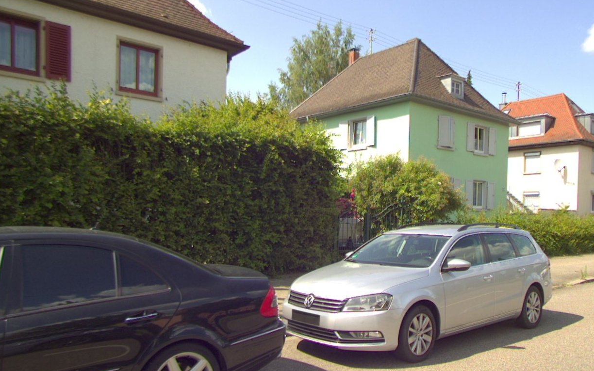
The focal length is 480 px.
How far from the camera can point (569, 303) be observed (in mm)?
8653

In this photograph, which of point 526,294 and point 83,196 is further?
point 83,196

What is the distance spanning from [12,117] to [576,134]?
117 ft

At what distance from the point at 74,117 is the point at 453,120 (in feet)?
65.2

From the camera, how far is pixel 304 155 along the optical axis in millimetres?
11575

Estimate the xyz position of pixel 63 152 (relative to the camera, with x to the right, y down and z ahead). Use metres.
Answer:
(-4.37, -0.58, 9.27)

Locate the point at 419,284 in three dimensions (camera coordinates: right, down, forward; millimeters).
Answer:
(1351, 1052, 5205)

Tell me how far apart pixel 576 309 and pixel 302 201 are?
585 cm

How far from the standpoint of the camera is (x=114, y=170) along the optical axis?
30.7 ft

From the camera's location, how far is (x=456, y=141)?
24.8 metres

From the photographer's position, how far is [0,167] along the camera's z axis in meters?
7.82

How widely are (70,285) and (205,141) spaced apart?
7110mm

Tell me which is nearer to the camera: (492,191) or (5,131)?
(5,131)

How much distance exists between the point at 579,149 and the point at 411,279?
113 ft

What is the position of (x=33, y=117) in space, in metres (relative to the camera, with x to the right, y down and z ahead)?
(-4.23, -1.04, 8.03)

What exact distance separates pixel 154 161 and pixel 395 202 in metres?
8.49

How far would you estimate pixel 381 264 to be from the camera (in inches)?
225

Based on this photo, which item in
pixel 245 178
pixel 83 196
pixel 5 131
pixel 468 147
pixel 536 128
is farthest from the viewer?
pixel 536 128

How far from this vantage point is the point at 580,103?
3912cm

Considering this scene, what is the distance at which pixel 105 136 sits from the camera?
8.81 m

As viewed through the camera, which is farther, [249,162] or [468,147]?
[468,147]

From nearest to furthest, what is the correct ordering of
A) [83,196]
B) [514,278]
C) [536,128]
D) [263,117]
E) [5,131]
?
[514,278]
[5,131]
[83,196]
[263,117]
[536,128]

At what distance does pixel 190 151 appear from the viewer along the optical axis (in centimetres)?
995
